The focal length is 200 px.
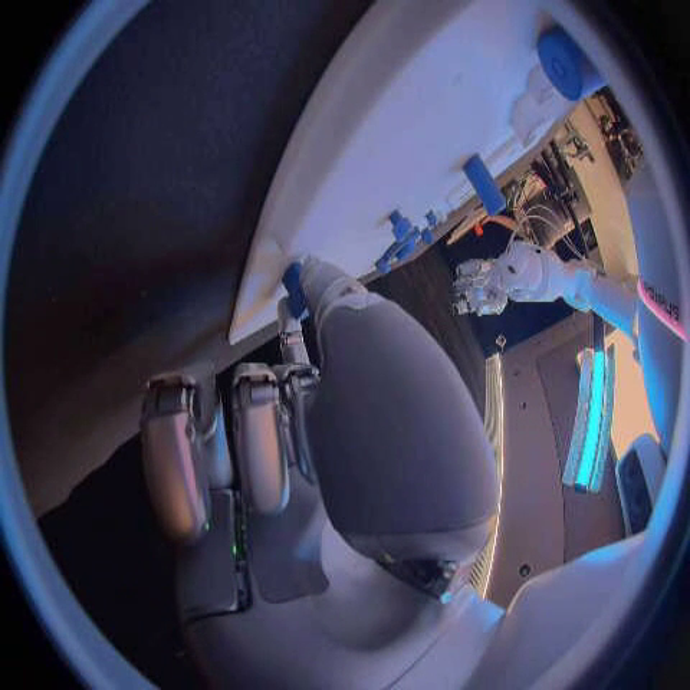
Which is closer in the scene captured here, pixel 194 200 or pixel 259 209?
pixel 194 200

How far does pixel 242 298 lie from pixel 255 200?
2.25 inches

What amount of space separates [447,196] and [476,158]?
0.10m

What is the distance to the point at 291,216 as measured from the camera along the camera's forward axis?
0.07m

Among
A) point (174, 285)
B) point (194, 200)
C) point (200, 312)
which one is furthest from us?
point (200, 312)

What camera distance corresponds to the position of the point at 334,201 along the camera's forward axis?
0.230 feet

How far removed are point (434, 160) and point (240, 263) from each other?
0.369 ft

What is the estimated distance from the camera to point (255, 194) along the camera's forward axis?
0.205ft

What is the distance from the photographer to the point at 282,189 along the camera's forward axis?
6.2 cm

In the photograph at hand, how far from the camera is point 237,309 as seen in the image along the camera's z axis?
0.12 m

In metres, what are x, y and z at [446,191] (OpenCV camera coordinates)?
(0.105, -0.121, 0.151)

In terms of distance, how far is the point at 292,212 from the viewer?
6.7 centimetres

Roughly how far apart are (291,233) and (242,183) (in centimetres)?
2.5

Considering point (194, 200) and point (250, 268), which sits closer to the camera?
point (194, 200)

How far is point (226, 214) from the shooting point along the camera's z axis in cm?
6.1

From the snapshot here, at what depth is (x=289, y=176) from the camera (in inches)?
2.27

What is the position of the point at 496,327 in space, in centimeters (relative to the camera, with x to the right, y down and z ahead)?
(234.0, -22.4, 233.0)

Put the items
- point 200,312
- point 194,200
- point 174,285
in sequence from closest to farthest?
point 194,200
point 174,285
point 200,312

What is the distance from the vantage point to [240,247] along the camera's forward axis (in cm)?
8.2

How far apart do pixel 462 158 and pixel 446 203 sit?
0.14m

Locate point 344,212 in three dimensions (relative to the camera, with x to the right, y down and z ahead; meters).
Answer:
(0.002, -0.050, 0.083)

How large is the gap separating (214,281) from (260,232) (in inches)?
1.37

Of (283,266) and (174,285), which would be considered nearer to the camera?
(174,285)
